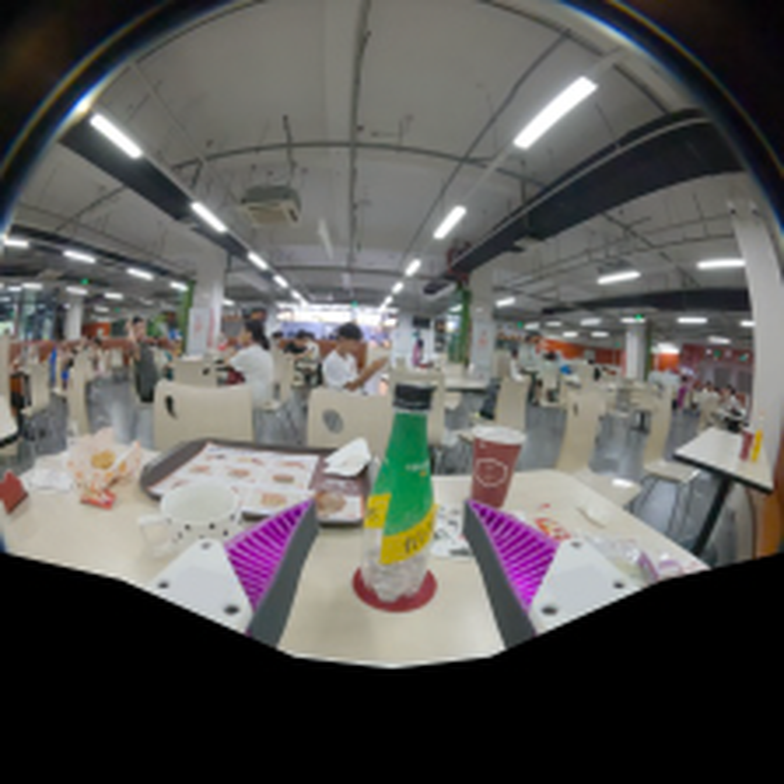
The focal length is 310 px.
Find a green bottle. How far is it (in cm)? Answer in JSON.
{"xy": [400, 509], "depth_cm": 22.6}
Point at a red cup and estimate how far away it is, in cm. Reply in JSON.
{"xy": [495, 449], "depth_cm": 44.6}
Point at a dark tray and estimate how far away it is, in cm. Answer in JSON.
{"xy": [176, 460], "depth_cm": 46.5}
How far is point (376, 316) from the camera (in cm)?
802.7
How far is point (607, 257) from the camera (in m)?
4.249
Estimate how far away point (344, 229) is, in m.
5.520
